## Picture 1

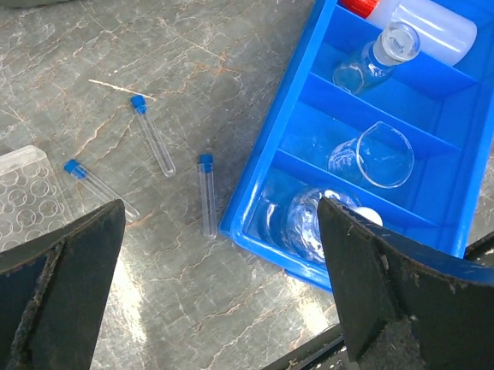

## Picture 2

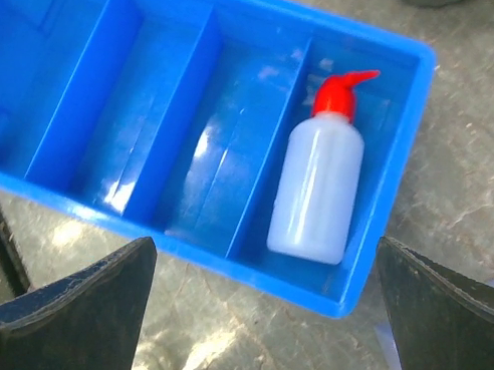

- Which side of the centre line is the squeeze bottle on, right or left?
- right
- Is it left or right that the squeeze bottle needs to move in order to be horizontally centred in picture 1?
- left
